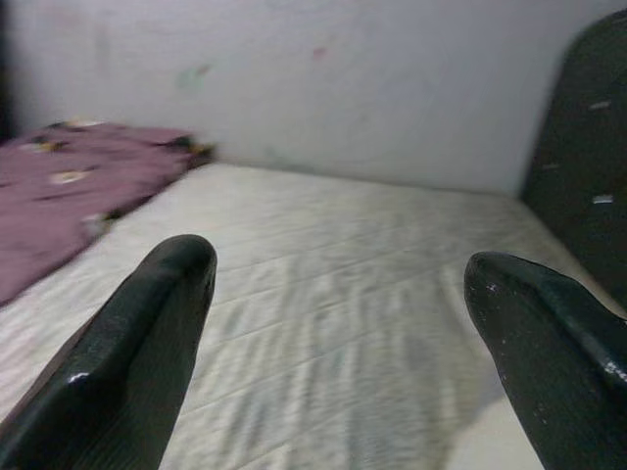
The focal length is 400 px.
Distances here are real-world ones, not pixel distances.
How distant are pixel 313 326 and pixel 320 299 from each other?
80 millimetres

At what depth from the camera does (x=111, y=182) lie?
106.8cm

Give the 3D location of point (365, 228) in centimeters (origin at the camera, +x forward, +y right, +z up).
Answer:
(101.6, 12.6, 1.3)

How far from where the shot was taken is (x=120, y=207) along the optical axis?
0.972 metres

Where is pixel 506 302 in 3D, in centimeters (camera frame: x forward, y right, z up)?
(8.3, 4.0, -1.4)

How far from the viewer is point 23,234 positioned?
82.3 centimetres

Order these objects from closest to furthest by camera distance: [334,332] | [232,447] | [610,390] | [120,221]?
[610,390], [232,447], [334,332], [120,221]

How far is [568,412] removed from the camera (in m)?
0.065

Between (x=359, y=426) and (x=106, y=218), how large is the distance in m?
0.739

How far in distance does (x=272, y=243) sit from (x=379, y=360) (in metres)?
0.398

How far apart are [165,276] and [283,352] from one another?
564mm

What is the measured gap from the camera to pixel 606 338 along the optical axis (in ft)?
0.200

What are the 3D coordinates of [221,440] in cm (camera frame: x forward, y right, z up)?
(47.4, -11.3, -24.8)

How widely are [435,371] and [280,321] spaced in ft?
0.851

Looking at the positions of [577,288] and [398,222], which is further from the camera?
[398,222]

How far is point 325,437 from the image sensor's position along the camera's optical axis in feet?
1.606

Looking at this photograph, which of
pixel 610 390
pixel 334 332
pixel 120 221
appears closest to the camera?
pixel 610 390

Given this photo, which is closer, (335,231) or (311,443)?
(311,443)

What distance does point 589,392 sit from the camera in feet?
0.197

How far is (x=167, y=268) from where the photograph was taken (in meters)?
0.079

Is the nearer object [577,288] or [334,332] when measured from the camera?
[577,288]

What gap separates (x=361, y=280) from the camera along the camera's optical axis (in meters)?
0.805

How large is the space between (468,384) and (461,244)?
453 millimetres
